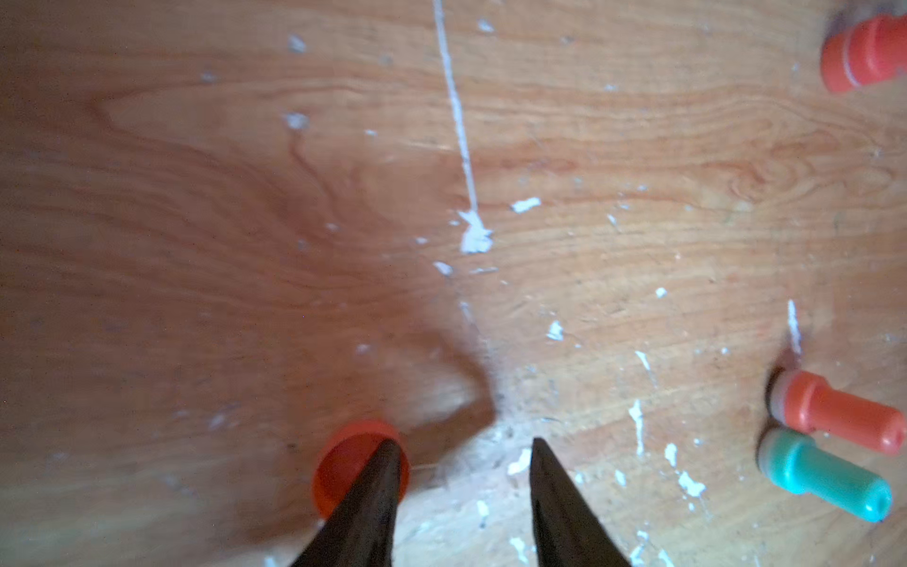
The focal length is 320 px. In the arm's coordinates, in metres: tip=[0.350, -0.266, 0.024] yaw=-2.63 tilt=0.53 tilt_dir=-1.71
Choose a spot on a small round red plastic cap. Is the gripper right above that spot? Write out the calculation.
Small round red plastic cap: at (345, 455)
Where the gripper would land: (450, 440)
Gap right in the picture ~ -0.031 m
Gap up in the picture ~ 0.002 m
Picture right, in the arm's axes = (cos(yaw), sin(yaw)) = (cos(-2.63), sin(-2.63)) = (-0.872, -0.490)
Picture up, in the arm's axes = (-sin(yaw), cos(yaw)) = (0.490, -0.872)
Move = gap right * picture right + gap up * picture up = -0.031 * (-0.872, -0.490) + 0.002 * (0.490, -0.872) = (0.028, 0.013) m
New position = tip + move = (0.350, -0.266) + (0.028, 0.013) = (0.378, -0.253) m
Distance to move = sqrt(0.028**2 + 0.013**2) = 0.031 m
Lined up (within 0.02 m)? 0.031 >= 0.02, so no
